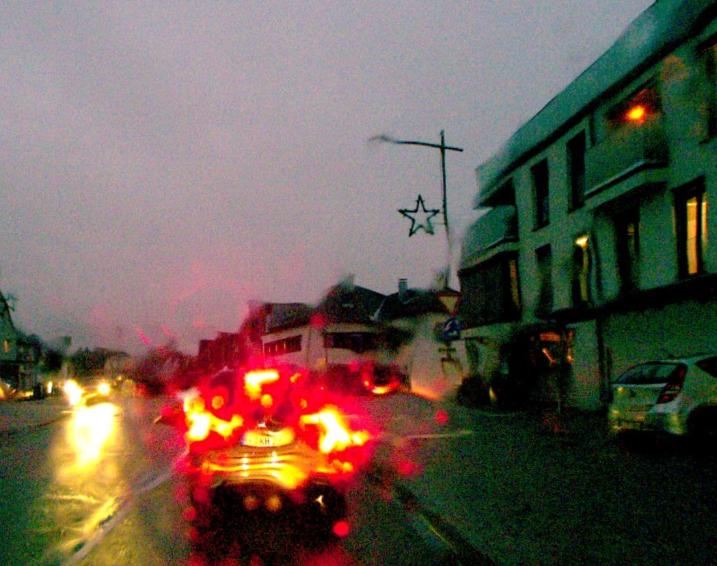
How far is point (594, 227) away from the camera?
22.9 meters

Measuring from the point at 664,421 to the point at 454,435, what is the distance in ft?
15.0

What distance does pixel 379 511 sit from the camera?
7424 mm

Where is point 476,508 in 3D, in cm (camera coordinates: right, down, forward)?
(124, 249, 756)

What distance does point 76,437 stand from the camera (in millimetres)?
15321

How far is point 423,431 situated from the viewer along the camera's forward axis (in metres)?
15.6

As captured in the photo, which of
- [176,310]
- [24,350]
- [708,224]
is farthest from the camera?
[24,350]

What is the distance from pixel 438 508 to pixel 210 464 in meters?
2.61

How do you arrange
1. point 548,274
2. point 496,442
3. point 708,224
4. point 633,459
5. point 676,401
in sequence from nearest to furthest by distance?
point 633,459 < point 676,401 < point 496,442 < point 708,224 < point 548,274

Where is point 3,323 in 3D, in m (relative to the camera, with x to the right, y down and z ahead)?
(-37.15, 3.74, 63.47)

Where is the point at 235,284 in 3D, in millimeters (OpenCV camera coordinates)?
(-1358, 10, 7063)

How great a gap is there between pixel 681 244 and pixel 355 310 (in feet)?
170

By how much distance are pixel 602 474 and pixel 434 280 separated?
40.2 ft

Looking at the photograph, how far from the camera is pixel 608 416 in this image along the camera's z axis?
11714 millimetres

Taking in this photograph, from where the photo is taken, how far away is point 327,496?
23.0 ft

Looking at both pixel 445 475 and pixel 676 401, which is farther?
pixel 676 401

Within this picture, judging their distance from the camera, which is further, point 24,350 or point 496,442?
point 24,350

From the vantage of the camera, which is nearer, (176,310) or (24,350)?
(176,310)

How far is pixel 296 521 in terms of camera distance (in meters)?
6.78

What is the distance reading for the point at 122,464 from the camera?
10.8 metres

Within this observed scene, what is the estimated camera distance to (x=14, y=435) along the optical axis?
51.0ft

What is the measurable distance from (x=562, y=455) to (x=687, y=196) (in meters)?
10.5

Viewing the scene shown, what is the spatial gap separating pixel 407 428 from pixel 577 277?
32.2 feet
